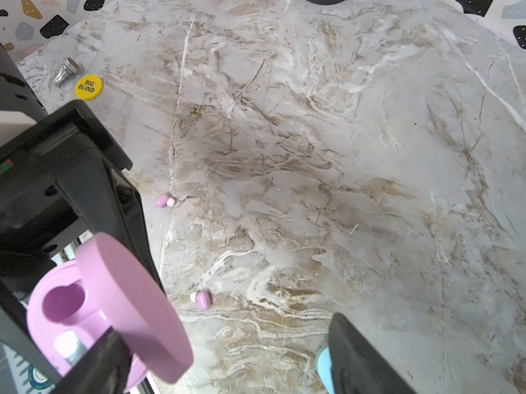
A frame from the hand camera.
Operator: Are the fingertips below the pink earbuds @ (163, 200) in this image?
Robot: yep
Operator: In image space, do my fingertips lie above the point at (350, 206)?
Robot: nope
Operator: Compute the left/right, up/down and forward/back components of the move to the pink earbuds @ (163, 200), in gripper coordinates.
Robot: left: 101 millimetres; down: 115 millimetres; forward: 270 millimetres
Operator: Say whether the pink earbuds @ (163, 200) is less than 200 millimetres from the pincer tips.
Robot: nope
